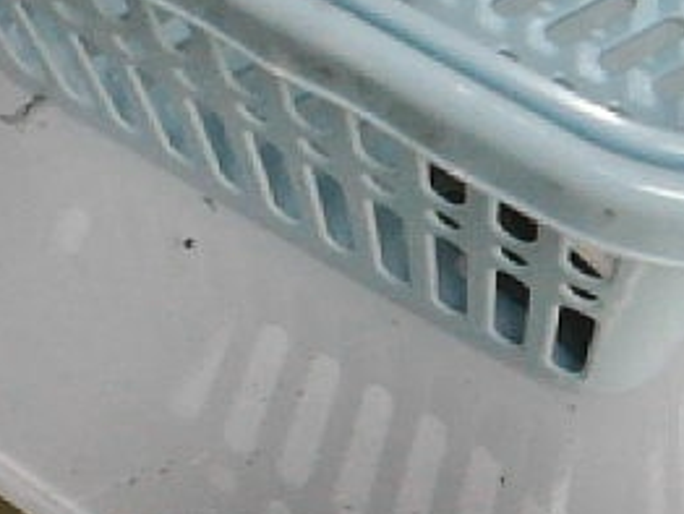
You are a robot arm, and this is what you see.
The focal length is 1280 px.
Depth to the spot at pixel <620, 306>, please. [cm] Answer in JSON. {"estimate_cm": 30.8}
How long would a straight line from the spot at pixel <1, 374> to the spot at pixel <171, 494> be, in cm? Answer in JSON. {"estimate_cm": 6.5}
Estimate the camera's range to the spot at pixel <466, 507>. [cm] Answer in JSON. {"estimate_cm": 38.0}
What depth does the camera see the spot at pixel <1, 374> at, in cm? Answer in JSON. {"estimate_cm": 40.6}
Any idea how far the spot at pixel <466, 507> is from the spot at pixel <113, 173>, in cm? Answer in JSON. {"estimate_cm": 16.0}
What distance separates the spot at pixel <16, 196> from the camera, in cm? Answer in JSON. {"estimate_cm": 43.3}
